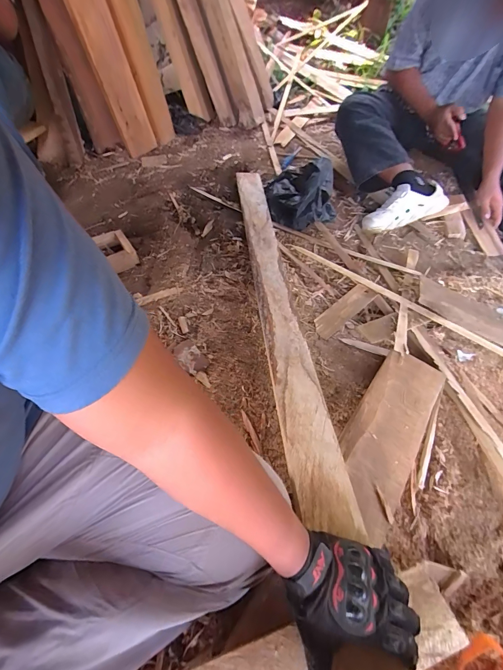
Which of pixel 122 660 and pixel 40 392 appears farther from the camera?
pixel 122 660

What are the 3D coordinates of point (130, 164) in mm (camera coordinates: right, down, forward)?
(-470, -665, 1231)

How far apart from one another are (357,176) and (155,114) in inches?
33.59

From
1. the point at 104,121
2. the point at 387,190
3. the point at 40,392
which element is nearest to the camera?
the point at 40,392

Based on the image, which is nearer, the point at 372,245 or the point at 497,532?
the point at 497,532

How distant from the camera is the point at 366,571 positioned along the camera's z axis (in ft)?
1.23

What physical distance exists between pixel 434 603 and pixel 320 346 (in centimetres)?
47.5

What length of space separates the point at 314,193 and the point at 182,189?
1.559 feet

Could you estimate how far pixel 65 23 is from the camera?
1052 mm

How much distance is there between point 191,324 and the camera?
0.77m

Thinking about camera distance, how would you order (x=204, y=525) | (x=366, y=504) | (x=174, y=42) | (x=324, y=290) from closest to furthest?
(x=204, y=525), (x=366, y=504), (x=324, y=290), (x=174, y=42)

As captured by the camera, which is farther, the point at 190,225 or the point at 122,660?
the point at 190,225

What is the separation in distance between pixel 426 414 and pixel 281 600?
395mm

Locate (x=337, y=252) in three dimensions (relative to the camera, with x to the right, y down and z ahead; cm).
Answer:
(25.7, -24.6, 93.9)

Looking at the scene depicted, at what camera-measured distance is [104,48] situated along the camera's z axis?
1100 millimetres

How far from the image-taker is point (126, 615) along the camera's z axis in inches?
14.17

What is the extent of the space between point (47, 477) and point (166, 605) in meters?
0.20

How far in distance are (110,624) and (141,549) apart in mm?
92

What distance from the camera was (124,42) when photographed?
1150 mm

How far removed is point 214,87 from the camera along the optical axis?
4.613ft

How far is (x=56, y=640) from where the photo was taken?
1.187 ft

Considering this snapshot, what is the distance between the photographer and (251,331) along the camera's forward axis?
0.76 metres

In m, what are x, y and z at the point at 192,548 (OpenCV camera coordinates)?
(-0.068, 0.245, 0.363)
